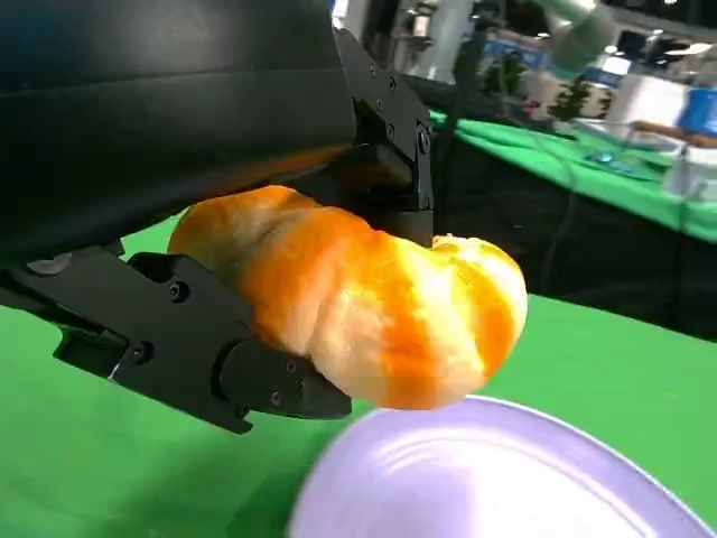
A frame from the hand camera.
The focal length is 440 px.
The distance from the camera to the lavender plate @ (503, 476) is 222 mm.
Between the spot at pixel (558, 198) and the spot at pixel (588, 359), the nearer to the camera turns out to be the spot at pixel (588, 359).
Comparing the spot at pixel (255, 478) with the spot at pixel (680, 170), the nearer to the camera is the spot at pixel (255, 478).
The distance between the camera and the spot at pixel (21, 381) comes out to 220 mm.
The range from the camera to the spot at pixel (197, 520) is 178 mm.
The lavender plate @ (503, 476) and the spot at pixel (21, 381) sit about 248 mm from each other.
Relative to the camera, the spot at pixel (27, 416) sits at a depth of 204 mm.
